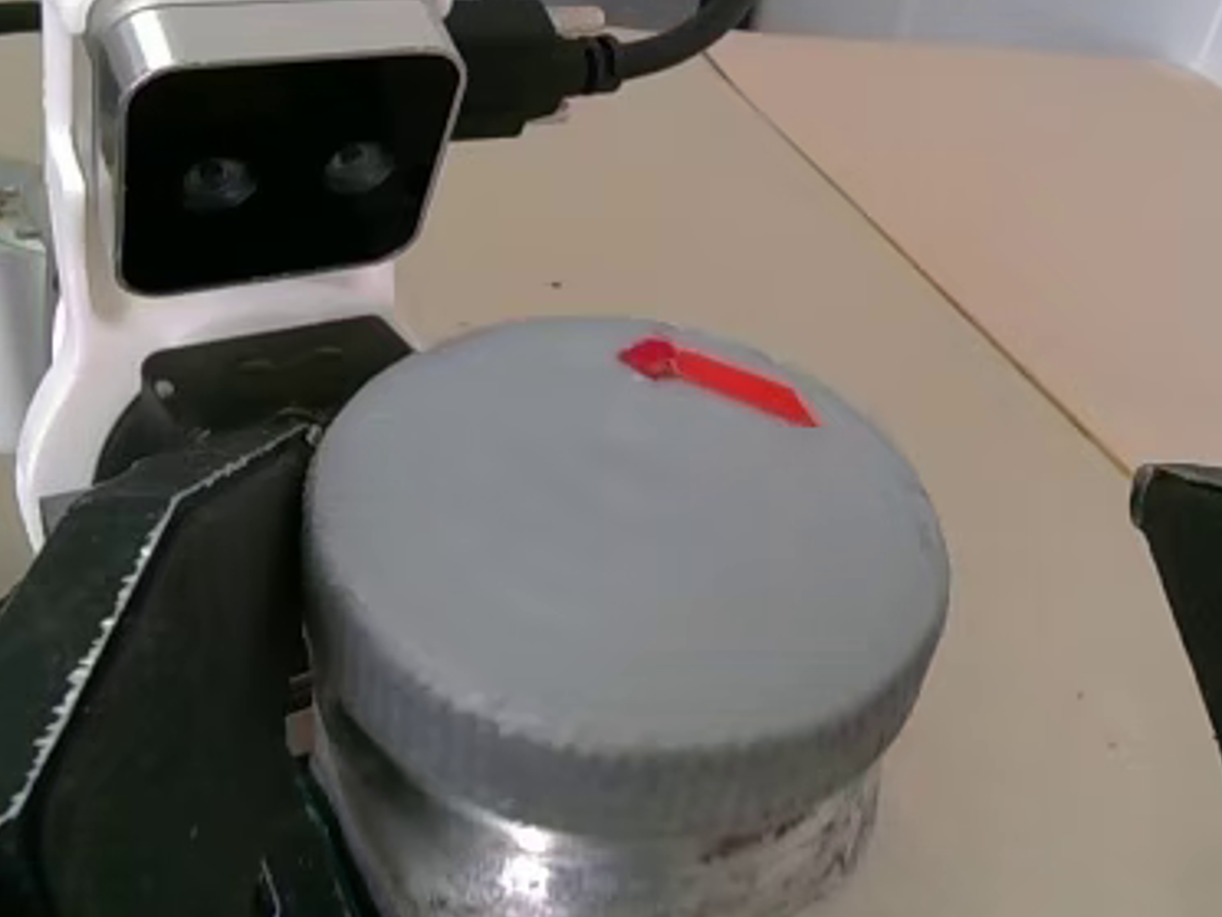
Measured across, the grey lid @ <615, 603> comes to 4.4 cm.
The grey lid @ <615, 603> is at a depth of 8.3 cm.
